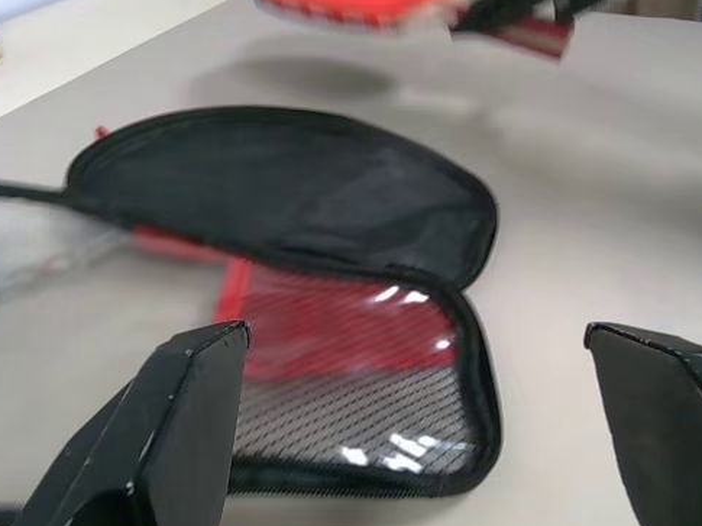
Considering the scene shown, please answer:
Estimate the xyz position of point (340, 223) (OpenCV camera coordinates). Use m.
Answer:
(-0.005, -0.023, 0.344)

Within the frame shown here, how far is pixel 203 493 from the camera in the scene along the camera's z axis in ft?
0.243

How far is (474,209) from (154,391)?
30.3 cm

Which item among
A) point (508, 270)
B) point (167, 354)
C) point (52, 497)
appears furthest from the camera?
point (508, 270)

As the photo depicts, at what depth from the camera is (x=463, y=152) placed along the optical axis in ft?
1.391

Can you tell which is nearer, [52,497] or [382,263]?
[52,497]

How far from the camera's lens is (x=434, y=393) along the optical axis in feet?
0.794

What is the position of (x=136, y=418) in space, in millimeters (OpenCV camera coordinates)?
(-25, 18, 66)

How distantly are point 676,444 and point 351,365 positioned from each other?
19.0 cm

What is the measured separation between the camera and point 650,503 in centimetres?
7.8

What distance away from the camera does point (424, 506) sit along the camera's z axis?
0.202m

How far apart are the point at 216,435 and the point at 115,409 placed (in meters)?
0.018

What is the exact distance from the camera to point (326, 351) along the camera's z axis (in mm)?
263

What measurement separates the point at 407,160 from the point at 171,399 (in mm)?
342

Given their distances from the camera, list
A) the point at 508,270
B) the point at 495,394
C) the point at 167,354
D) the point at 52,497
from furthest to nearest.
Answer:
the point at 508,270 > the point at 495,394 > the point at 167,354 > the point at 52,497

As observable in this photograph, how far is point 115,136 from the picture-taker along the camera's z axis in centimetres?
43.1

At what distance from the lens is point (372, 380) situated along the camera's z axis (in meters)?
0.248

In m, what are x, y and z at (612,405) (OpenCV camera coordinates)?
(0.044, 0.024, 0.092)

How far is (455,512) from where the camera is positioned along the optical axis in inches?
7.88

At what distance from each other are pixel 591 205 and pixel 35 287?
0.330 m

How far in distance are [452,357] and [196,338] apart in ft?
0.608

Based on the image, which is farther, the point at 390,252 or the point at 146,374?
the point at 390,252

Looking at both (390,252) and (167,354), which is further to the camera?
(390,252)
